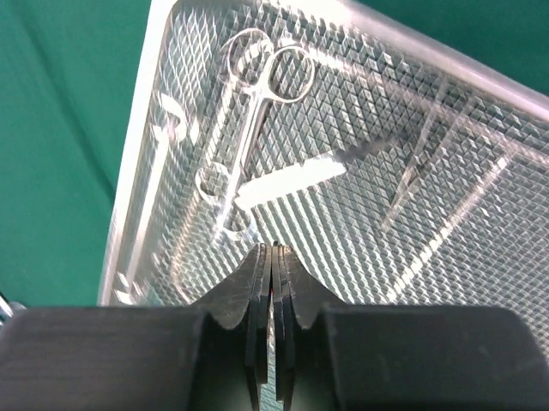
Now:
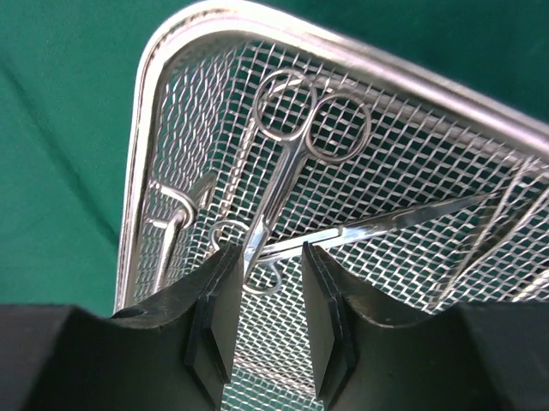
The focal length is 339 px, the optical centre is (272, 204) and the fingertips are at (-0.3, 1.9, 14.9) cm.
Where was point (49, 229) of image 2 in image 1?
[52, 183]
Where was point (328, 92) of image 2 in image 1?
[281, 46]
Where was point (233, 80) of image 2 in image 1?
[218, 38]
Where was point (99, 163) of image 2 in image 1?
[105, 120]
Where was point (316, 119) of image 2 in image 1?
[274, 69]
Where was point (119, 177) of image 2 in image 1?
[121, 132]
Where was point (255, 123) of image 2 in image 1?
[230, 77]
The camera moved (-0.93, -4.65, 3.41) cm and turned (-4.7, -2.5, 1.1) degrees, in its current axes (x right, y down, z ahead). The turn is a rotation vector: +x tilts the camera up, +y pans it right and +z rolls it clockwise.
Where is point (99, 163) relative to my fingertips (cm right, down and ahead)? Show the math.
Same point in image 1: (105, 120)
Lens distortion: small
Without the rotation = (105, 120) rotated by (4.7, 2.5, -1.1) degrees = (118, 95)
Shift in y = 95 - 163 = -68 px
Pixels from centre = 95 - 204 = -109 px
Depth = (focal length * move down - pixels from centre * move ahead) / shift = (339 * (-4.65) - (-109) * 3.41) / (-68) = (-1576.35 - (-371.69)) / (-68) = -1204.66 / (-68) = 17.7 cm
Right of the camera = (x - centre x) * depth / focal length = (99 - 272) * 17.7 / 339 = -9.0 cm
Down from the camera = (y - centre y) * depth / focal length = (163 - 204) * 17.7 / 339 = -2.1 cm
From the fingertips = (right, down, depth) - fingertips = (-9.0, -2.1, 17.7) - (-0.3, 1.9, 14.9) = (-8.7, -4.0, 2.8) cm
Is that point where the fingertips would close? no
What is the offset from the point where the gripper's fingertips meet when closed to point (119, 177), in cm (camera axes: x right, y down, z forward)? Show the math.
Same point in image 1: (121, 132)
Lens distortion: small
Without the rotation = (121, 132) rotated by (4.7, 2.5, -1.1) degrees = (134, 107)
Shift in y = 107 - 177 = -70 px
Pixels from centre = 107 - 204 = -97 px
Depth = (focal length * move down - pixels from centre * move ahead) / shift = (339 * (-4.65) - (-97) * 3.41) / (-70) = (-1576.35 - (-330.77)) / (-70) = -1245.58 / (-70) = 17.8 cm
Right of the camera = (x - centre x) * depth / focal length = (119 - 272) * 17.8 / 339 = -8.0 cm
Down from the camera = (y - centre y) * depth / focal length = (177 - 204) * 17.8 / 339 = -1.4 cm
From the fingertips = (right, down, depth) - fingertips = (-8.0, -1.4, 17.8) - (-0.3, 1.9, 14.9) = (-7.7, -3.3, 2.9) cm
Is that point where the fingertips would close? no
